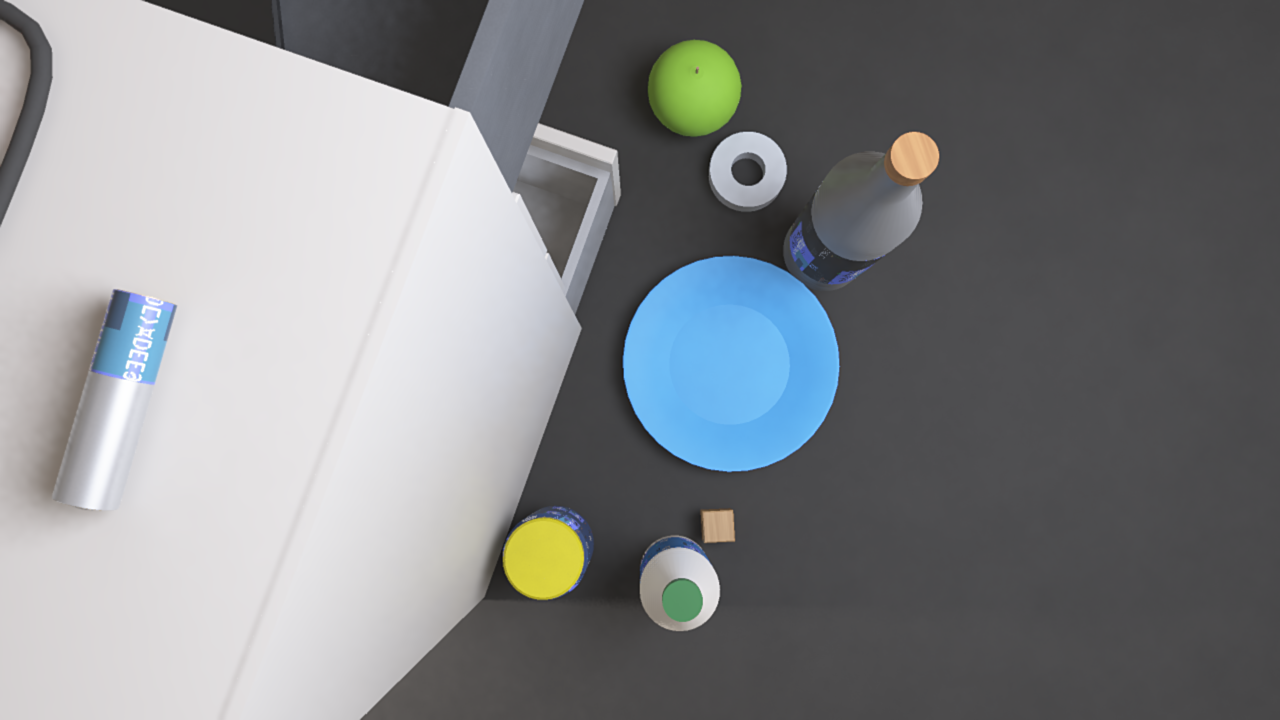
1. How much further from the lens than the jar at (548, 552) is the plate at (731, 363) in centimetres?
12.9
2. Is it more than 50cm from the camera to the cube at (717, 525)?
Yep.
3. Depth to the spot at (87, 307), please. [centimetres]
30.6
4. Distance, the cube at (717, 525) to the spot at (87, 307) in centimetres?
62.2
